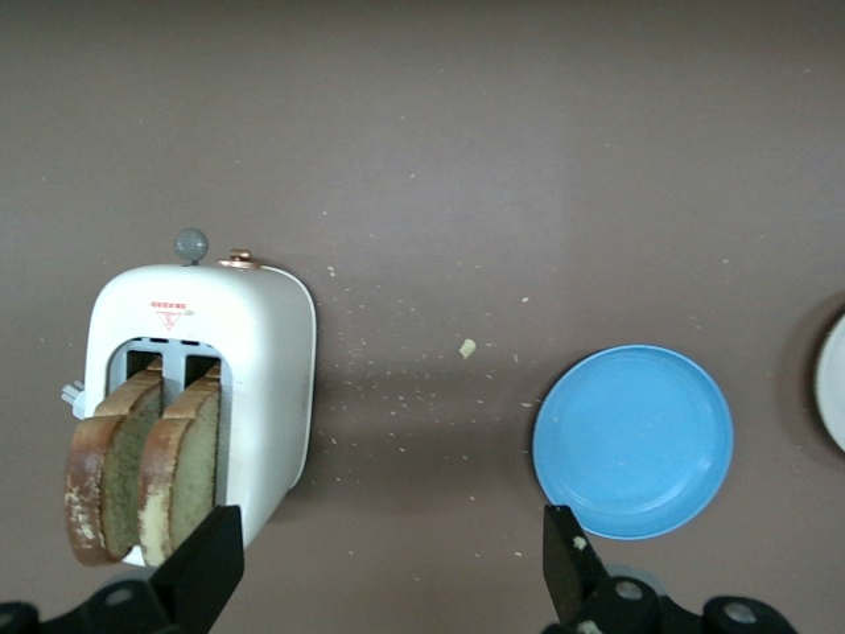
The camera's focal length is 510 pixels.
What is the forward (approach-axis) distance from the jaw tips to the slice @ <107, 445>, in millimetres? Approximately 131 millimetres.
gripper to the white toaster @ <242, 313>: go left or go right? Pretty sure it's left.
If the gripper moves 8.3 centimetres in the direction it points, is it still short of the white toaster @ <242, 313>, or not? yes
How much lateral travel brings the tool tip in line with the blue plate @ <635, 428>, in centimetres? 22.3 centimetres to the right to line up with the blue plate @ <635, 428>.
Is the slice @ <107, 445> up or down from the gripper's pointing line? For pointing at the slice @ <107, 445>, the required vertical shift in the gripper's own frame is down.
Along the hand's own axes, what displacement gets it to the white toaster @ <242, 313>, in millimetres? Measured from the fingertips in gripper coordinates, the white toaster @ <242, 313> lies 118 millimetres to the left, 52 millimetres up and 195 millimetres forward.
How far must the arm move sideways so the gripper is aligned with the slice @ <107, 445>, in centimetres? 17.7 centimetres to the left to line up with the slice @ <107, 445>.
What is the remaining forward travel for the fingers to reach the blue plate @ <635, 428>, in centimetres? Close to 35.1 centimetres.
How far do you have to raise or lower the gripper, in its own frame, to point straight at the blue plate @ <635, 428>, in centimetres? The gripper's vertical error to the blue plate @ <635, 428>, expressed in its own frame, is 7.7 centimetres down.
